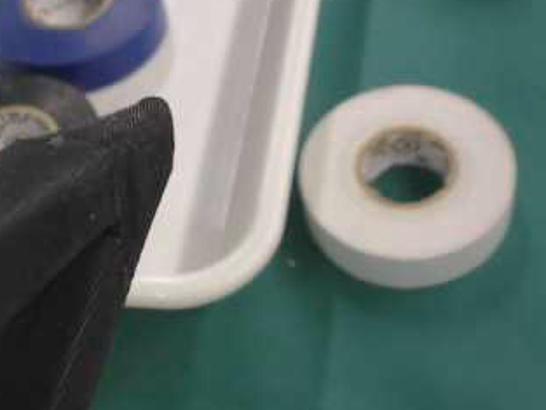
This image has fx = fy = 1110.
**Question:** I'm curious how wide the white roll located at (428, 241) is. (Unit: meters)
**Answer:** 0.074 metres

